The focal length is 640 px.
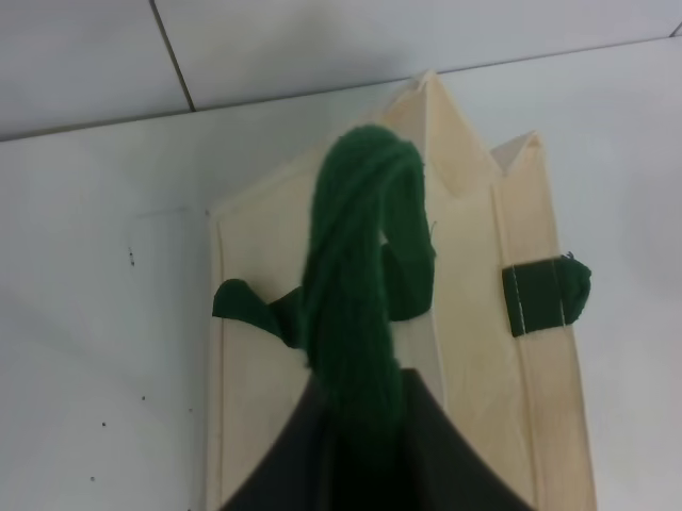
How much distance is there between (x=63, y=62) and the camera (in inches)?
15.95

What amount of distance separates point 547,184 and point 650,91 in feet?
0.412

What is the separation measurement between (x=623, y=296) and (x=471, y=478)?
1.428 ft

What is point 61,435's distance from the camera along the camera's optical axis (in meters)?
0.440

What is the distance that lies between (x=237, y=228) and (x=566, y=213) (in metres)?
0.246

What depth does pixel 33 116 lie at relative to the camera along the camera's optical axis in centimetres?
46.0

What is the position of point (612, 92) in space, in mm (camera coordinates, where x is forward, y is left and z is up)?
(512, -208, 132)

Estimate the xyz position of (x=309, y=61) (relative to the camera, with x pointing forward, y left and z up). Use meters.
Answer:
(0.457, 0.026, 0.140)

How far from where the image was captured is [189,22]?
0.391m

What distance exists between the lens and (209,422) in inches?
17.40

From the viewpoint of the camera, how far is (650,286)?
48.0 cm

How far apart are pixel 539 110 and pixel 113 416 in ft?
1.268

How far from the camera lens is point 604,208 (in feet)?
1.612

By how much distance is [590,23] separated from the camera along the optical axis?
48.5 centimetres
